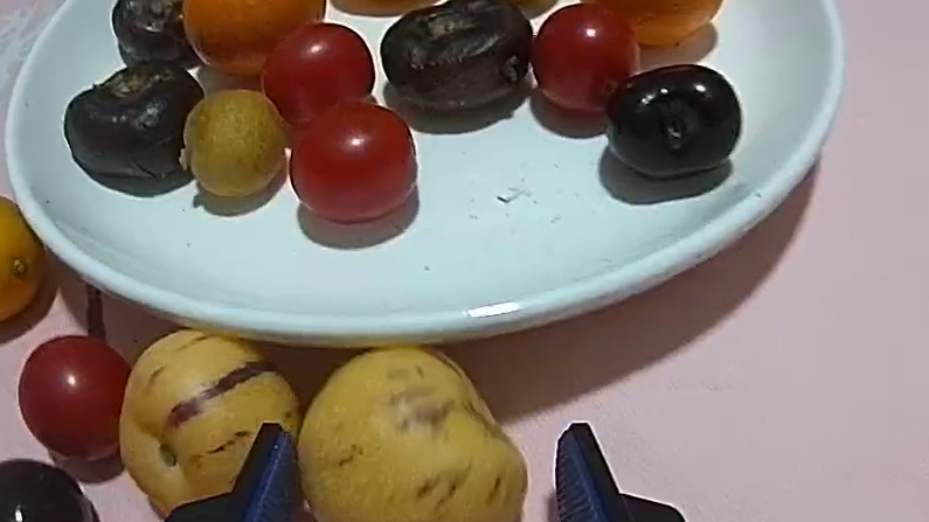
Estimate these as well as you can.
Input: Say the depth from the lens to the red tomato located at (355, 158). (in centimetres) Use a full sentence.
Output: From where the picture was taken, the red tomato located at (355, 158) is about 16.2 centimetres away.
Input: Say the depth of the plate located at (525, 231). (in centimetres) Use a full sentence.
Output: From where the picture was taken, the plate located at (525, 231) is about 17.0 centimetres away.
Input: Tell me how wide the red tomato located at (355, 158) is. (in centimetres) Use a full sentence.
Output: The real width of the red tomato located at (355, 158) is roughly 3.0 centimetres.
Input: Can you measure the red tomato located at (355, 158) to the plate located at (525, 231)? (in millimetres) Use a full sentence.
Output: The real-world distance between the red tomato located at (355, 158) and the plate located at (525, 231) is approximately 43 millimetres.
